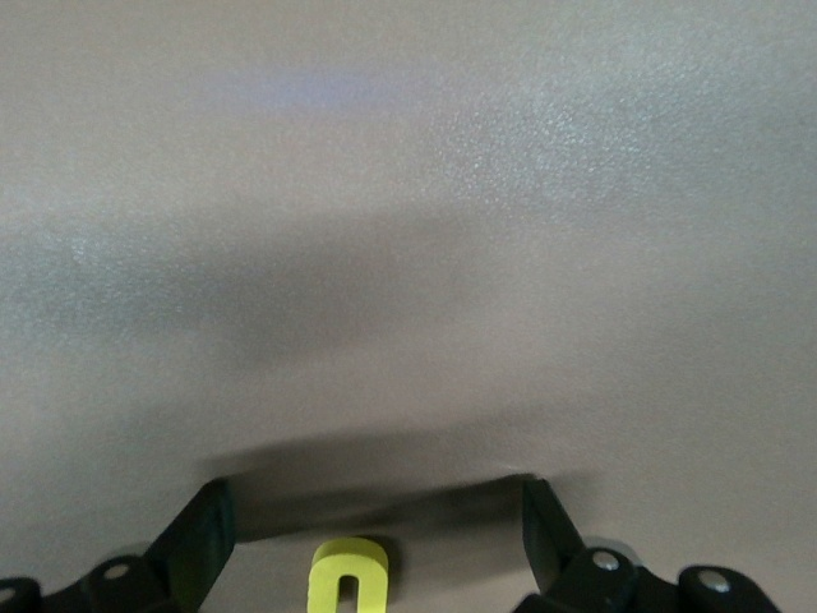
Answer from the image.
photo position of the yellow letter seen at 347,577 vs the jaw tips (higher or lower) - lower
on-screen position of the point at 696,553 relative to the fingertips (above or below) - below
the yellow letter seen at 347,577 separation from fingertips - 2.8 cm
